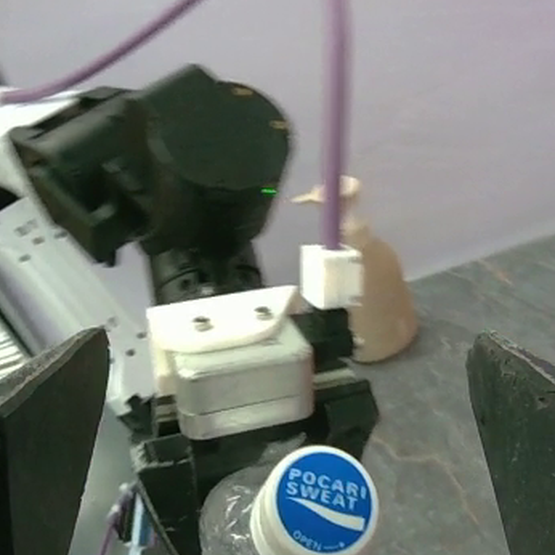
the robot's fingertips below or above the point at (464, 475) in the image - Above.
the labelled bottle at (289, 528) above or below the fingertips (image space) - Below.
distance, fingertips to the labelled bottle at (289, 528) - 44 millimetres.
